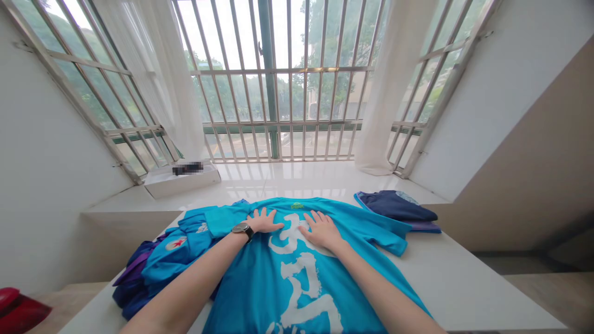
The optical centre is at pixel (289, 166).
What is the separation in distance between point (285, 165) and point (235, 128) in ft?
1.88

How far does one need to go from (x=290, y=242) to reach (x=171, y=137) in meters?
1.31

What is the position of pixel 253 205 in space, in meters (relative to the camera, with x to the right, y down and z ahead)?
(-0.145, 0.212, 0.586)

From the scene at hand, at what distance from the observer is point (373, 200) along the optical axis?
0.55m

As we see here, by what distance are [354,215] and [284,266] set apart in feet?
1.00

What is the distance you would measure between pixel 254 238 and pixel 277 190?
3.647 ft

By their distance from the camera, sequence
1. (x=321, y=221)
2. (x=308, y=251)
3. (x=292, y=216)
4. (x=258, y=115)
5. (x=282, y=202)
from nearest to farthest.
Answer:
(x=308, y=251), (x=321, y=221), (x=292, y=216), (x=282, y=202), (x=258, y=115)

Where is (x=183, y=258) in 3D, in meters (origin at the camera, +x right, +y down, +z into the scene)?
(-0.244, 0.282, 0.330)

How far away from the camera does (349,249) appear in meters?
0.36

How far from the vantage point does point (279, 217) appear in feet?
1.73

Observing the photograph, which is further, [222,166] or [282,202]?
[222,166]

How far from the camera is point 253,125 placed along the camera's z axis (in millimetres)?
1116

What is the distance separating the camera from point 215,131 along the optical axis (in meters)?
1.12

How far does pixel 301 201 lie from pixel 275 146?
2.686 ft

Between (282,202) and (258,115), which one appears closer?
(282,202)

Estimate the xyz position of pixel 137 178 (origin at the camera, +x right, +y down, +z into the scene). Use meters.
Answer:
(-1.025, 0.113, 0.966)

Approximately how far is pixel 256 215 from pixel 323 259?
0.27 m

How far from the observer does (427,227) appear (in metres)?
0.45

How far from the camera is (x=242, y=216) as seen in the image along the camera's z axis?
1.615 ft

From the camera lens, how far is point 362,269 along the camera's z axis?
0.998 feet

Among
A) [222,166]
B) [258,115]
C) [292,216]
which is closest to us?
[292,216]

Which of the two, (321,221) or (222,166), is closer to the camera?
(321,221)

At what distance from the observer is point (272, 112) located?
1098mm
